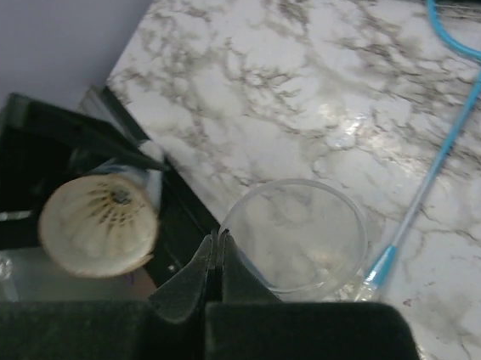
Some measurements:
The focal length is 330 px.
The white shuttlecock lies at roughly 23.5 cm from the camera.
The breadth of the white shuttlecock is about 6.9 cm.
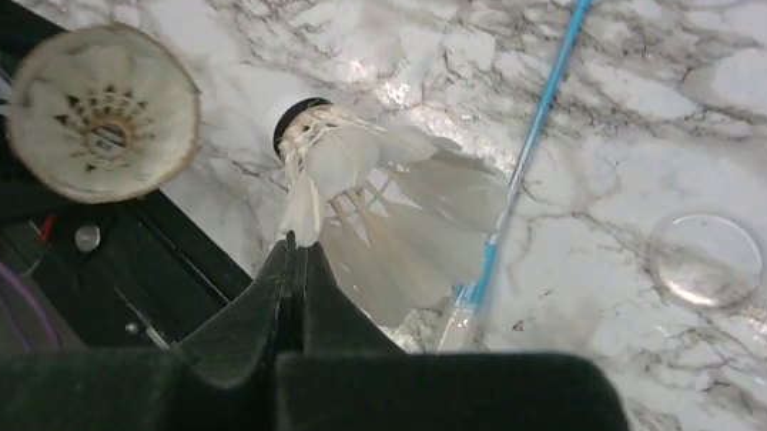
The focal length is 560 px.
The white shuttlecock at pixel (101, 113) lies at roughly 24.1 cm from the camera.
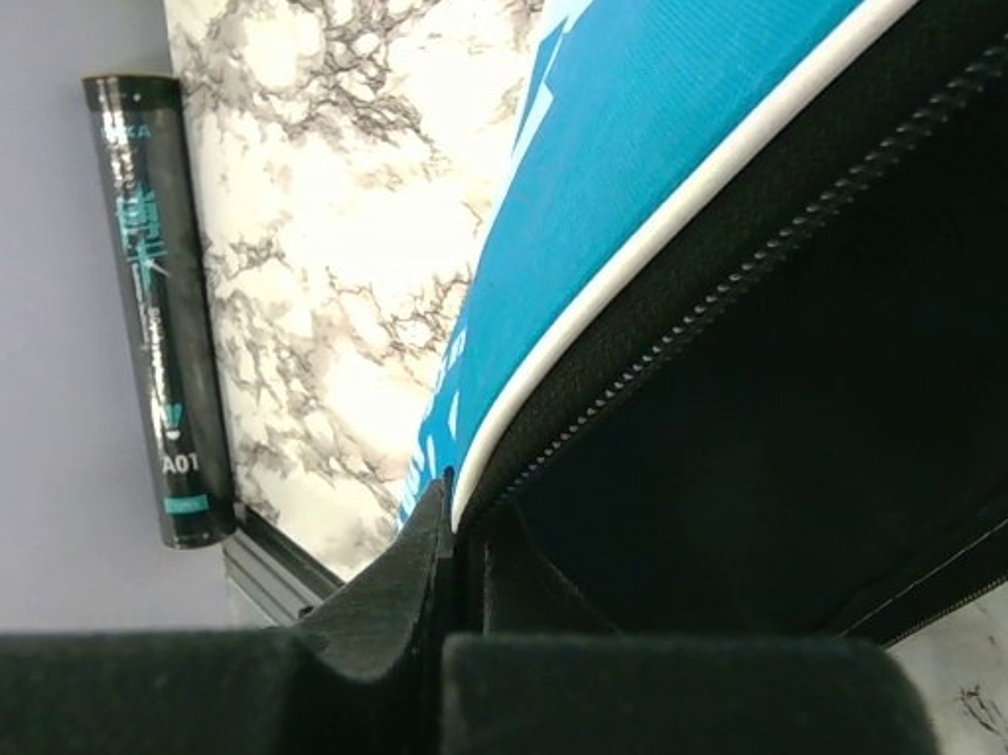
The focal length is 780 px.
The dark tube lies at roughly 58.1 cm from the camera.
